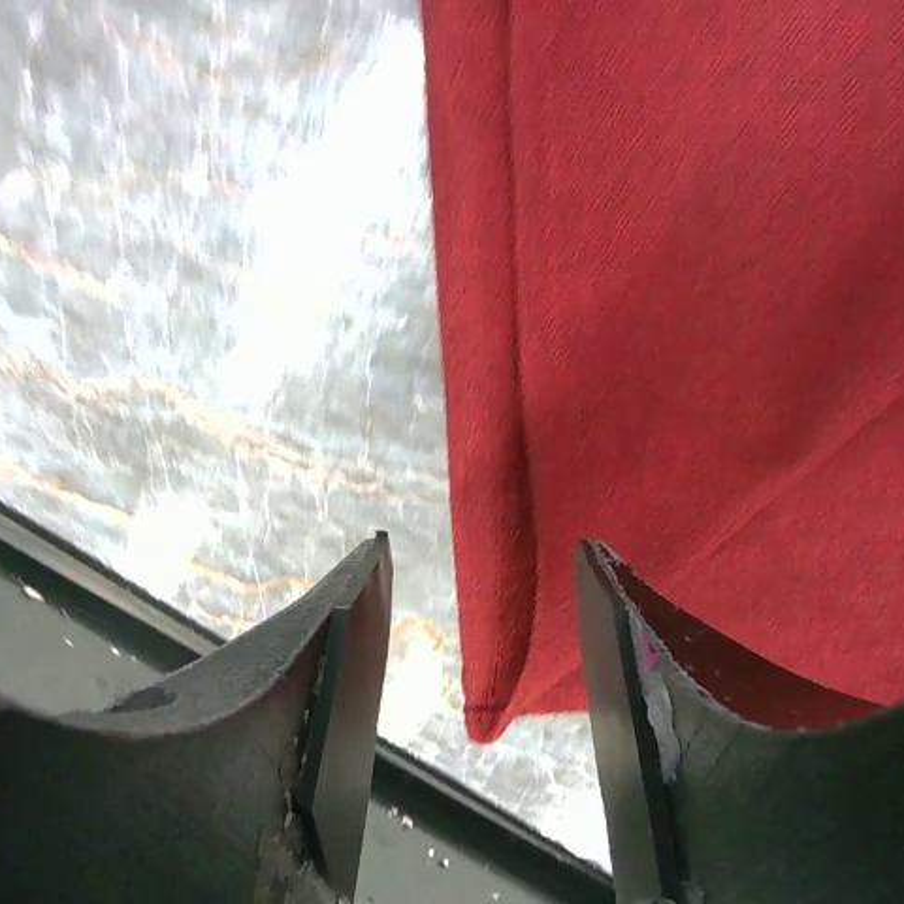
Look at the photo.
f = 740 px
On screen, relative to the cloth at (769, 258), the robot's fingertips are lower.
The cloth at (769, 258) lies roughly 89 mm from the fingertips.
